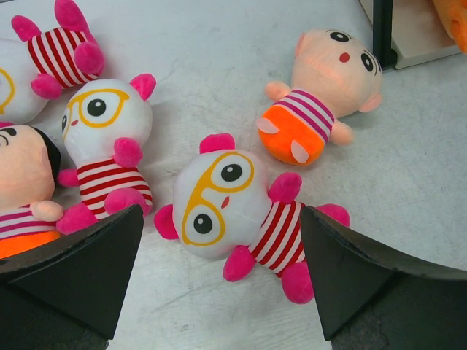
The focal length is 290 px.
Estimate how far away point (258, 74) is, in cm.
41.9
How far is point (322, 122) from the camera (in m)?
0.324
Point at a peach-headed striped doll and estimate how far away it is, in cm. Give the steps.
Location: (336, 73)
Opposite edges: (278, 158), (360, 41)
Span in the image = √((360 - 278)² + (158 - 41)²) = 143 px
Actual span ≈ 16.5 cm
Depth = focal length · actual span / span in the image = 290 · 16.5 / 143 = 33.5 cm
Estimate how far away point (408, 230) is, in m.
0.349
